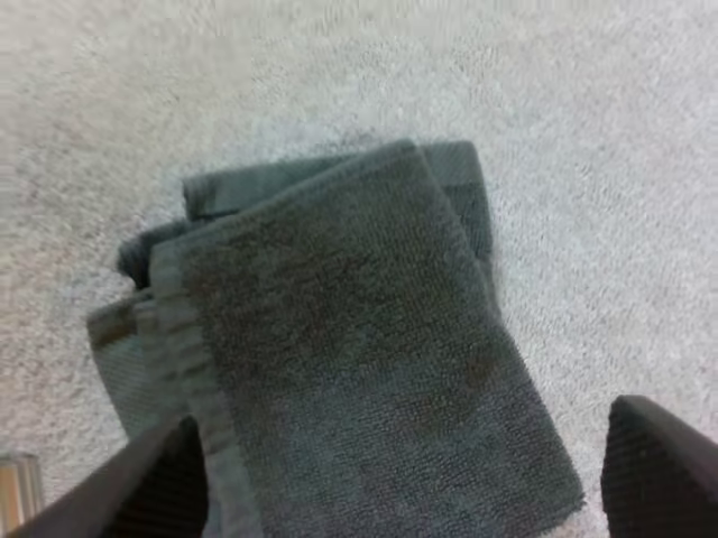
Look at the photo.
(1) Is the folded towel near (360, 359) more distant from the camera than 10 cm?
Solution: Yes
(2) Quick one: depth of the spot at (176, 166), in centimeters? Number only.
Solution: 29.7
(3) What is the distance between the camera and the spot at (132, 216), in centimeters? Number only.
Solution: 29.8
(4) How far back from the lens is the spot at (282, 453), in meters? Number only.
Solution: 0.257
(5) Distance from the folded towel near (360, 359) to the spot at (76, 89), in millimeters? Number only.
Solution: 172
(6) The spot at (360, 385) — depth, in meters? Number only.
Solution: 0.258
